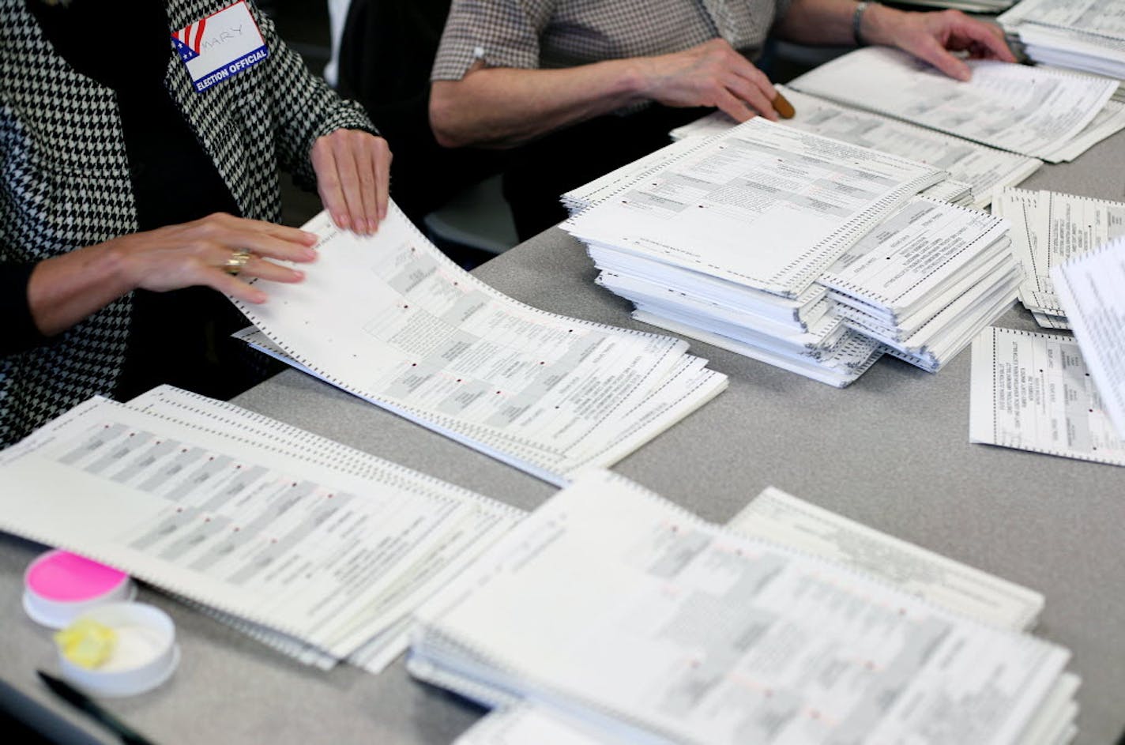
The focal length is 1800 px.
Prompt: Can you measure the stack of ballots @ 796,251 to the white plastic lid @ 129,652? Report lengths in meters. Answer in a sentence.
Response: The straight-line distance between the stack of ballots @ 796,251 and the white plastic lid @ 129,652 is 0.63 m.

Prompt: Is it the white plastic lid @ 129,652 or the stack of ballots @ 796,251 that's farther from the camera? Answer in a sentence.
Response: When the white plastic lid @ 129,652 and the stack of ballots @ 796,251 are compared by camera distance, the farther is the stack of ballots.

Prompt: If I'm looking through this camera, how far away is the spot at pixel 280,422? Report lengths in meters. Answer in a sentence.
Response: The depth at the spot at pixel 280,422 is 1.42 m.

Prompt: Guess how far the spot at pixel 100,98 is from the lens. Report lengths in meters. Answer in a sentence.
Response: Relative to the camera, the spot at pixel 100,98 sits at a depth of 1.57 m.

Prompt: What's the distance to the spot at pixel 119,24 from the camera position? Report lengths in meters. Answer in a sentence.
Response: From the lens, the spot at pixel 119,24 is about 1.62 m away.

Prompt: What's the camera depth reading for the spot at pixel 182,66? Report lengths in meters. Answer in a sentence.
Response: The z-distance from the camera to the spot at pixel 182,66 is 1.65 m.

